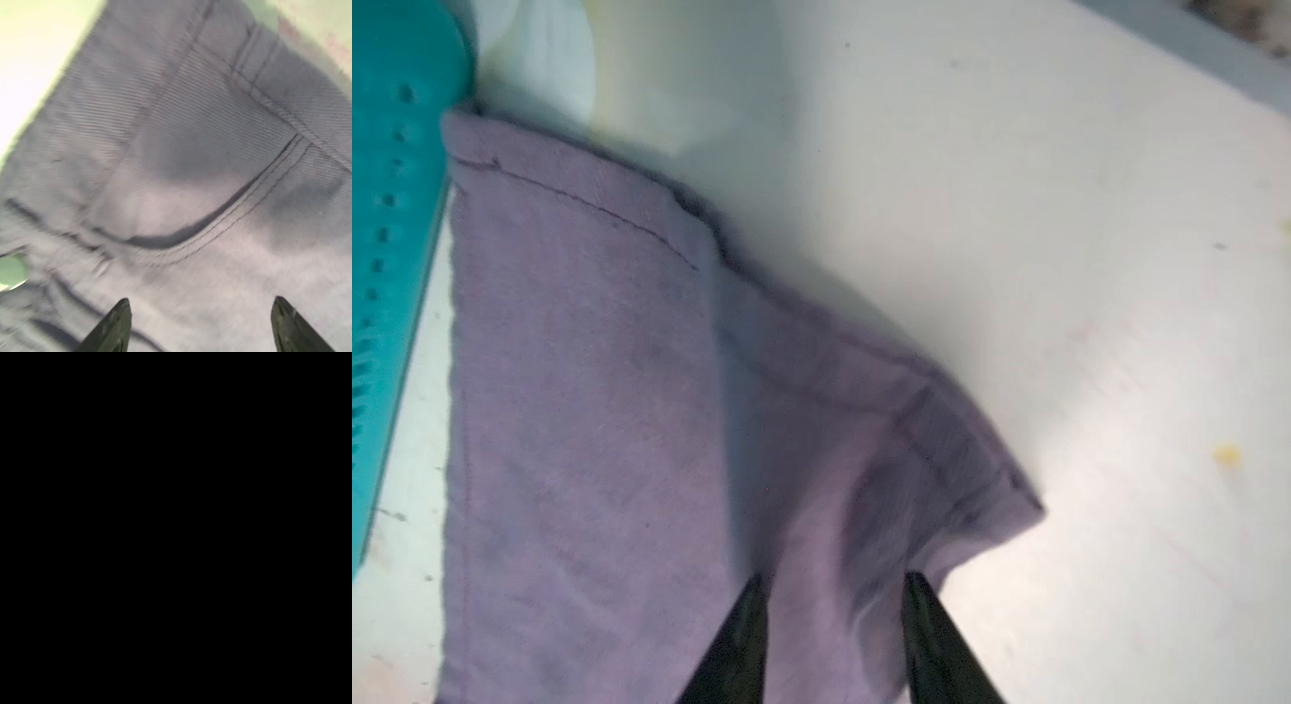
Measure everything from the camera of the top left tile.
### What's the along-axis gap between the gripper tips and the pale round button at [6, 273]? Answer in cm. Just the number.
3.3

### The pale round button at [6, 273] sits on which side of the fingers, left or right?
left

